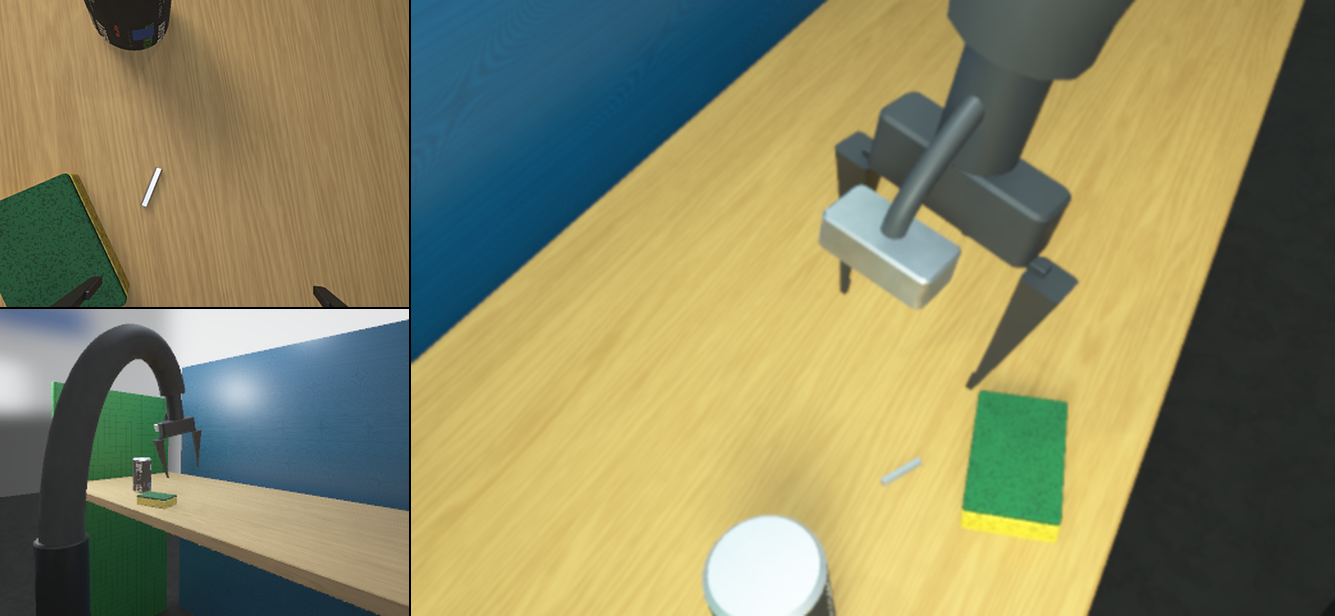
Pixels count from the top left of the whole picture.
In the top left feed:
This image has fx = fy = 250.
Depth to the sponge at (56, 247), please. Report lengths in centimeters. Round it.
The sponge at (56, 247) sits about 17 cm away.
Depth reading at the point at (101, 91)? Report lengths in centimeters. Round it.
21 cm, roughly.
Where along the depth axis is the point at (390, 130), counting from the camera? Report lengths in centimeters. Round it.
Depth: 27 cm.
